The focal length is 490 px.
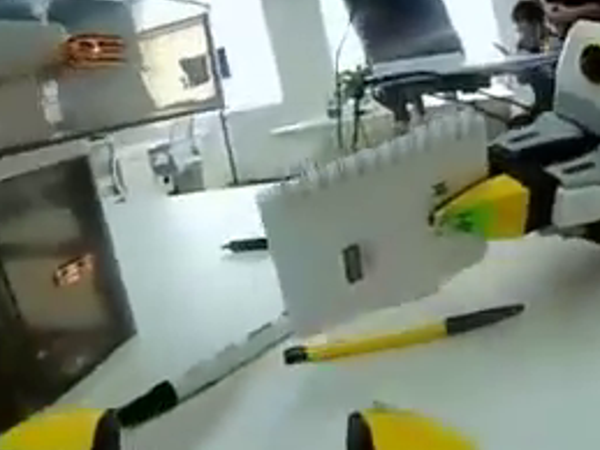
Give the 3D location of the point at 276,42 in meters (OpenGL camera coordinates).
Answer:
(-0.188, 1.655, -4.258)

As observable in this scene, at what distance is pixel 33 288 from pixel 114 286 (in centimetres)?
7.7

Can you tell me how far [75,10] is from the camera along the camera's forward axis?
144mm

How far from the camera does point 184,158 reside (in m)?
4.215

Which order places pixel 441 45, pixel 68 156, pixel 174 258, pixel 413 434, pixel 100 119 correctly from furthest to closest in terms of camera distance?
pixel 441 45 → pixel 174 258 → pixel 68 156 → pixel 100 119 → pixel 413 434

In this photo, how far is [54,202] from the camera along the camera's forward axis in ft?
0.887

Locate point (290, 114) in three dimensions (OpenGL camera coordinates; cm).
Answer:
(-7.5, 98.8, -434.4)

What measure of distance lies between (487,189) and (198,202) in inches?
25.75

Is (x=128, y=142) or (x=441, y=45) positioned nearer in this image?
(x=441, y=45)

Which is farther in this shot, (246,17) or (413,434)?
(246,17)

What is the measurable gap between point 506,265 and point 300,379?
0.599 feet

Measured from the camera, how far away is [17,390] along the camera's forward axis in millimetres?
224

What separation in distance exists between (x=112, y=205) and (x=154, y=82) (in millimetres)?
831

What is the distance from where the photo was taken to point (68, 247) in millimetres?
279

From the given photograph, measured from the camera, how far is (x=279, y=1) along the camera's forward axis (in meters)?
4.191

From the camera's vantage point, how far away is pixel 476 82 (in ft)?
2.428

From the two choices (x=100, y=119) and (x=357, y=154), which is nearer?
(x=100, y=119)

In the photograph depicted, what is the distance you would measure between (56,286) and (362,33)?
718 millimetres

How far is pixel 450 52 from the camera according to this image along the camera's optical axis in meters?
0.974

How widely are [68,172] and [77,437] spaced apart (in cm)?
23.7

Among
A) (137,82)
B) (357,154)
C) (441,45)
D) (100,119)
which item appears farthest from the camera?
(441,45)

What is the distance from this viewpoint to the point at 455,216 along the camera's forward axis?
226mm

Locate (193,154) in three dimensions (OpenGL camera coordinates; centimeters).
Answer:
(-94.8, 62.7, -426.4)
